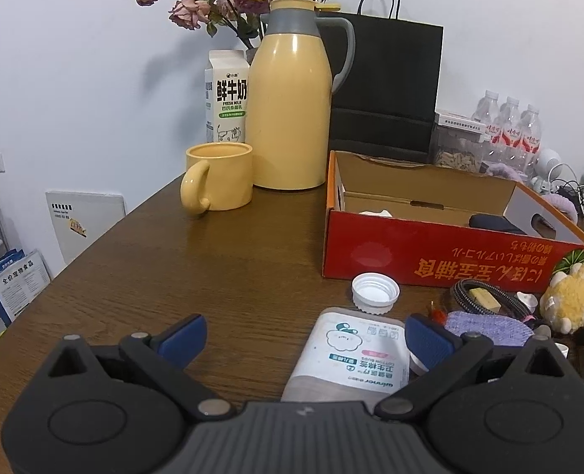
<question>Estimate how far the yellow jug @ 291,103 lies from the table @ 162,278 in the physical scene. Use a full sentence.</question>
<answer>The distance of the table @ 162,278 from the yellow jug @ 291,103 is about 298 mm.</answer>
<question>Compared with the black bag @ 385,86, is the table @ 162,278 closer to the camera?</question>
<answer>yes</answer>
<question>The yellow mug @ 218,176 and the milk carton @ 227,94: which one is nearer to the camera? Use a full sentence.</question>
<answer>Of the yellow mug @ 218,176 and the milk carton @ 227,94, the shallower in depth is the yellow mug.</answer>
